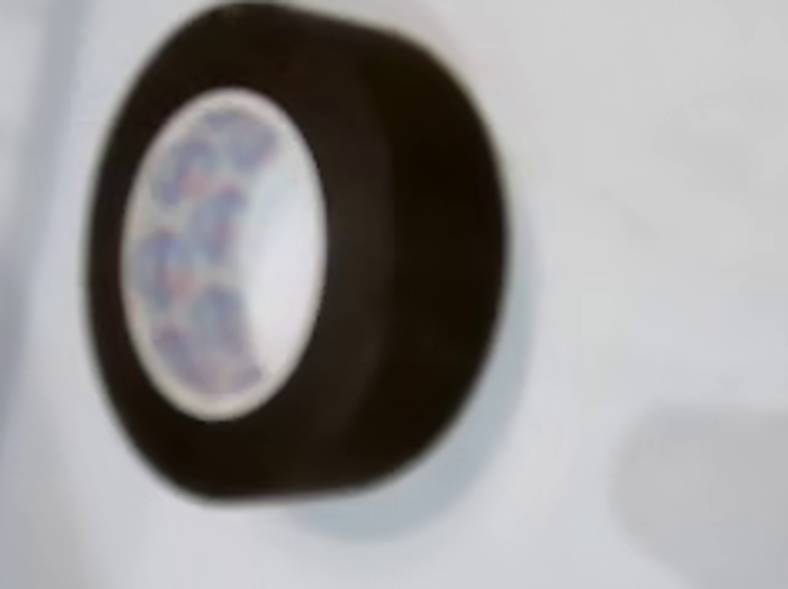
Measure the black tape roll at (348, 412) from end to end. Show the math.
Real size ≈ 6.0 cm
Opposite edges: (298, 11), (298, 493)
Apparent size = 493 − 11 = 482 px
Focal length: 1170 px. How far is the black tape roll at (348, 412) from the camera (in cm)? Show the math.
Depth = focal length × real size / apparent size = 1170 × 6.0 / 482 = 14.6 cm
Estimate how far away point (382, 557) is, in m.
0.155
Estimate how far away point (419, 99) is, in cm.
13.8
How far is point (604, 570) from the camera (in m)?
0.127
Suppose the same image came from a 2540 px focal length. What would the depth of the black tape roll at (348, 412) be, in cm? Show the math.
Depth = focal length × real size / apparent size = 2540 × 6.0 / 482 = 31.6 cm
